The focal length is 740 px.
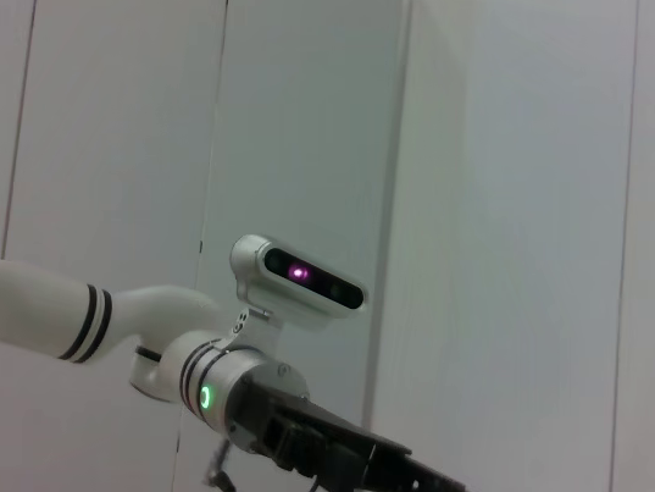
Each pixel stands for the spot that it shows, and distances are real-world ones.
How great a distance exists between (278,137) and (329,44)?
0.624ft

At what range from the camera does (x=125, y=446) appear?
1299 mm

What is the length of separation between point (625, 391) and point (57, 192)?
37.68 inches

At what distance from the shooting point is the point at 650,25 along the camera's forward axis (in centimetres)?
69.3

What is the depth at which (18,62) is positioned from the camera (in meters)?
1.25

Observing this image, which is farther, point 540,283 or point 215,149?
point 215,149

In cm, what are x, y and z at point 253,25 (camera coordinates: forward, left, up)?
(130.0, 13.0, 38.6)

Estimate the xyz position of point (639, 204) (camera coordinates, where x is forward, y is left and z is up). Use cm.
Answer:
(69.7, -29.7, 3.9)

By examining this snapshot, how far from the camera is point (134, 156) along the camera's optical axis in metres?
1.28

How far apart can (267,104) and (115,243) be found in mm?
358

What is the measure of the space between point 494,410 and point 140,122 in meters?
0.76

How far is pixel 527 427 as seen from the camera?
2.801 ft

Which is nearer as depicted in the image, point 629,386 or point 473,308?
point 629,386

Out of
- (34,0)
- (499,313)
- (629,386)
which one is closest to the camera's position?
(629,386)

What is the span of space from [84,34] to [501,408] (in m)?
0.90

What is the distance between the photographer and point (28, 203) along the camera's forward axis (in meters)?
1.26

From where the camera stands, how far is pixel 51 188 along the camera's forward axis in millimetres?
1266

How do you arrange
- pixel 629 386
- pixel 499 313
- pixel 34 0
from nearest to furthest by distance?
1. pixel 629 386
2. pixel 499 313
3. pixel 34 0

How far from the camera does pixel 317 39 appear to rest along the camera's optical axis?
1.32 metres

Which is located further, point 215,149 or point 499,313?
point 215,149

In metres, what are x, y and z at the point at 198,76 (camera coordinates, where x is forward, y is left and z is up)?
(1.290, 0.223, 0.294)

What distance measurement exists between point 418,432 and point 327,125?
559mm

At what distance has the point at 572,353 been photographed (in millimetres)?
783
